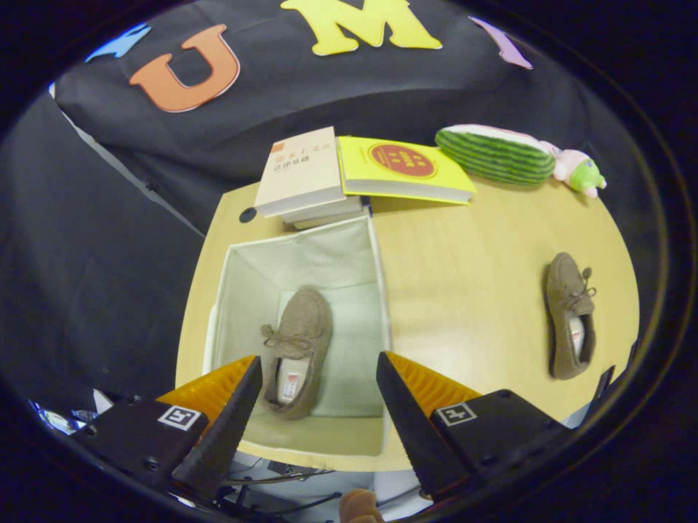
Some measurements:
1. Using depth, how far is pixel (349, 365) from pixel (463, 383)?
The estimated distance from pixel (463, 383) to pixel (349, 365) is 18.4 cm.
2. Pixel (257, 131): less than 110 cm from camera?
Yes.
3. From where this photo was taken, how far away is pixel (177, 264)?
Looking through the camera, pixel (177, 264) is about 72.8 cm away.
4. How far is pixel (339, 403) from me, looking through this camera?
The depth of pixel (339, 403) is 31.2 cm.
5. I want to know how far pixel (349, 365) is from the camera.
Seen from the camera, pixel (349, 365) lies at a depth of 34.4 cm.
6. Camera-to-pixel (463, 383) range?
Pixel (463, 383) lies at roughly 27.8 cm from the camera.
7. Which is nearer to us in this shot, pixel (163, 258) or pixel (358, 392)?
Pixel (163, 258) and pixel (358, 392) differ in depth, and the closer of them is pixel (358, 392).
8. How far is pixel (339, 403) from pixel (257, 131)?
The real-world distance between pixel (339, 403) and pixel (257, 131) is approximately 77.7 cm.
